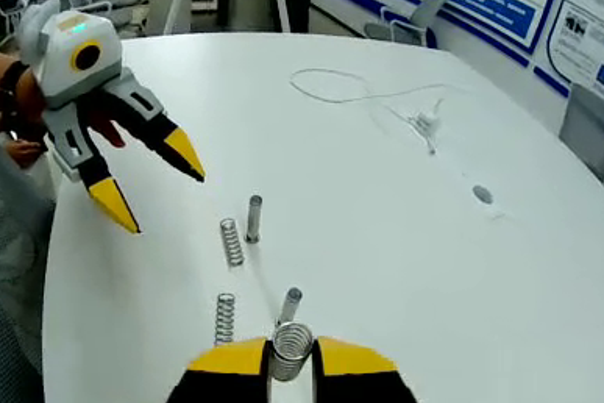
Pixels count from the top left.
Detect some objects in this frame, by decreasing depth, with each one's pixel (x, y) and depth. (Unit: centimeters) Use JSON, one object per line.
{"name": "white cable", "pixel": [426, 125], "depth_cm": 54.5}
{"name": "metal cylinder", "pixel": [252, 235], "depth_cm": 33.3}
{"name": "metal cylinder", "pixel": [294, 296], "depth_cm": 23.7}
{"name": "metal cylinder", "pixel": [292, 344], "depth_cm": 12.0}

